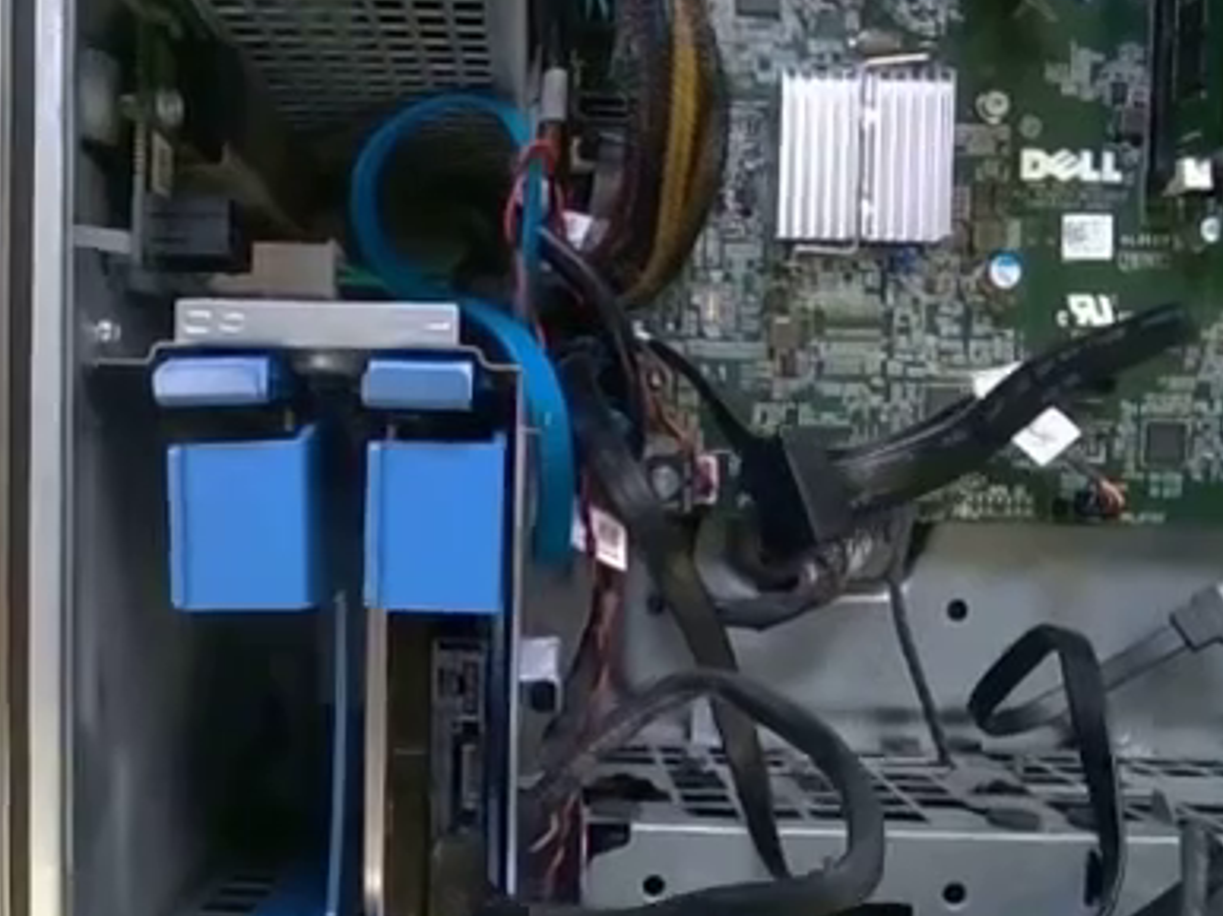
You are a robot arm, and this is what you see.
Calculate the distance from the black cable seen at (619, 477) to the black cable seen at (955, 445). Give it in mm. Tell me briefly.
roughly 133 millimeters
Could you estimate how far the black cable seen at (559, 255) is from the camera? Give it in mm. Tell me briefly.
Maybe 247 millimeters.
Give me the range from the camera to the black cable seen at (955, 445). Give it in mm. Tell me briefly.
321 millimeters.
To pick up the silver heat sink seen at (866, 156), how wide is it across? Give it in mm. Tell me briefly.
Close to 43 millimeters.
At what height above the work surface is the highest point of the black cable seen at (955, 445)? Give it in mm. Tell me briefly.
Its top is 21 millimeters up.
